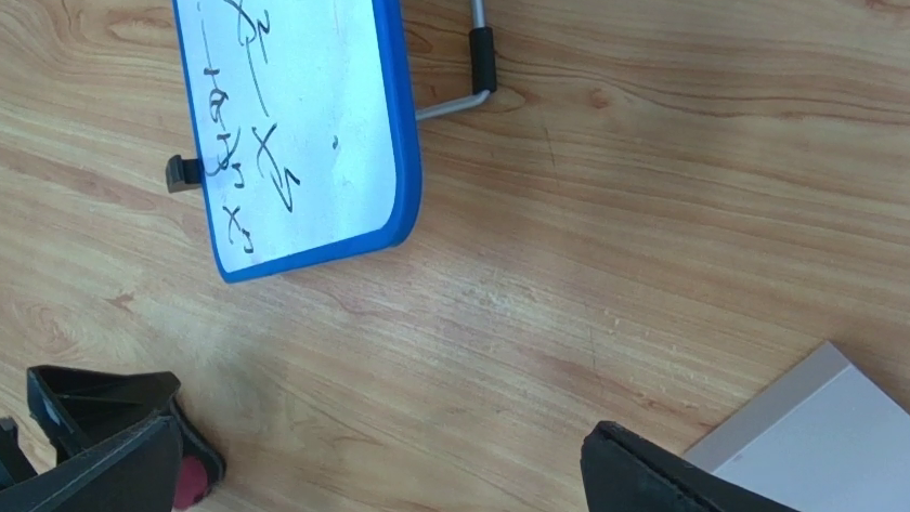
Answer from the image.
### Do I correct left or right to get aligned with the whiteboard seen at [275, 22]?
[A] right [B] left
B

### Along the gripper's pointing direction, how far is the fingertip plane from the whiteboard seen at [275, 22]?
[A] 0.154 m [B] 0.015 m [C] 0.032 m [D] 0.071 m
A

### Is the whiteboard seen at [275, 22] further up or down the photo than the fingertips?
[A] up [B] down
A

